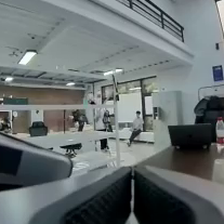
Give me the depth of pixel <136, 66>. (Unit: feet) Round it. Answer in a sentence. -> As far as I can tell, pixel <136, 66> is 18 feet from the camera.
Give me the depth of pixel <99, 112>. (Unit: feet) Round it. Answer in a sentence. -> As far as I can tell, pixel <99, 112> is 17 feet from the camera.
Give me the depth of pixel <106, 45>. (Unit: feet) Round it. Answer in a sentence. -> As far as I can tell, pixel <106, 45> is 12 feet from the camera.
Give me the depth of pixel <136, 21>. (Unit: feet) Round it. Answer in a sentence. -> As far as I can tell, pixel <136, 21> is 8 feet from the camera.
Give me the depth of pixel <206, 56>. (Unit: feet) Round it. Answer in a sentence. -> As far as I can tell, pixel <206, 56> is 13 feet from the camera.
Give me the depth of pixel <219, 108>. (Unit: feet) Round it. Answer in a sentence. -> As far as I can tell, pixel <219, 108> is 6 feet from the camera.
